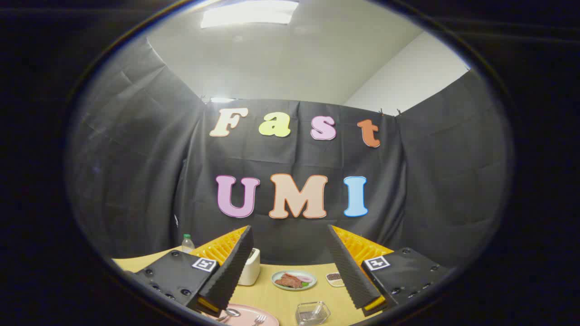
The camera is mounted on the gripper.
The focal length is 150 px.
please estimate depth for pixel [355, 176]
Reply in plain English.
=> Depth: 925 mm.
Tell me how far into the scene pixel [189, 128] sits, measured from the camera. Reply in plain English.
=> 962 mm, roughly.
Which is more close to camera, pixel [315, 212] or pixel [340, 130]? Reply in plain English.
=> Pixel [315, 212] is closer to the camera.
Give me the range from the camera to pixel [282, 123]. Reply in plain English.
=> 1052 mm or so.
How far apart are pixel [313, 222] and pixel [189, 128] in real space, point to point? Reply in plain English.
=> Just about 1232 mm.
